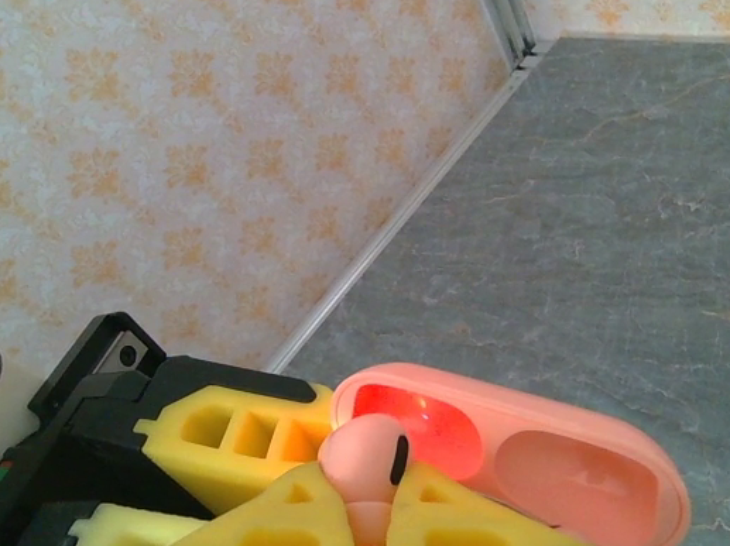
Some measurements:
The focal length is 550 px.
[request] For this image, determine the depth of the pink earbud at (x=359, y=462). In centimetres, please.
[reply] around 8.4cm
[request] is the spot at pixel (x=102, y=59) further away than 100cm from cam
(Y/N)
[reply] N
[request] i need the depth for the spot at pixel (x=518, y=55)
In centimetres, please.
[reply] around 83.0cm
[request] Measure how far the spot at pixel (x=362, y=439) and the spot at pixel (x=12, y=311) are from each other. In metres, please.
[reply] around 0.584m
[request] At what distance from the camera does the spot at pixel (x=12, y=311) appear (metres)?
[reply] around 0.552m
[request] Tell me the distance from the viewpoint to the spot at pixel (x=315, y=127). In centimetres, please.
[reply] around 69.0cm
